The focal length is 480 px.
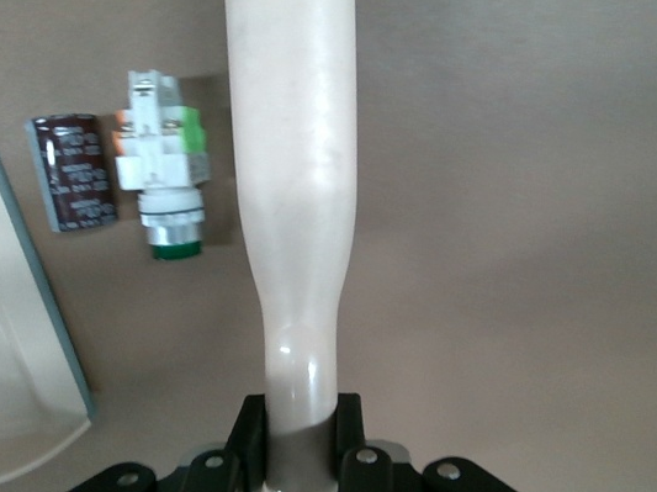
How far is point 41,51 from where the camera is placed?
0.223m

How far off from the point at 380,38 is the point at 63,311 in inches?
8.38

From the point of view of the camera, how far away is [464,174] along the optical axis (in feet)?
0.772

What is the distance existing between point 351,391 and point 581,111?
18.5 centimetres

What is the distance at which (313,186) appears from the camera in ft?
0.441

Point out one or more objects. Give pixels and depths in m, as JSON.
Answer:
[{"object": "small dark block", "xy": [75, 174], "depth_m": 0.218}, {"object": "beige brush", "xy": [291, 133], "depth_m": 0.132}]

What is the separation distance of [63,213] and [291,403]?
0.151 meters

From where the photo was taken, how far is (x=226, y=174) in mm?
234

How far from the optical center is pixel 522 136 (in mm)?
231

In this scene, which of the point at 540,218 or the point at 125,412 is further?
the point at 125,412

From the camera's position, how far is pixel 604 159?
0.764ft

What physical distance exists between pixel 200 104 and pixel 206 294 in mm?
96

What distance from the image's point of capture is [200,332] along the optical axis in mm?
256

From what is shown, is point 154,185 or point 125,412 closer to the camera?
point 154,185

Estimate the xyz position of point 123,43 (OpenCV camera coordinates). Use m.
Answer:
(-0.095, -0.094, 0.222)

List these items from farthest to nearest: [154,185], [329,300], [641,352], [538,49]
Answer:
[641,352], [538,49], [154,185], [329,300]

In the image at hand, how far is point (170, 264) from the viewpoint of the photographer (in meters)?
0.246

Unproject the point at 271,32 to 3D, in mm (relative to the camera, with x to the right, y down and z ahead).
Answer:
(-15, -58, 129)
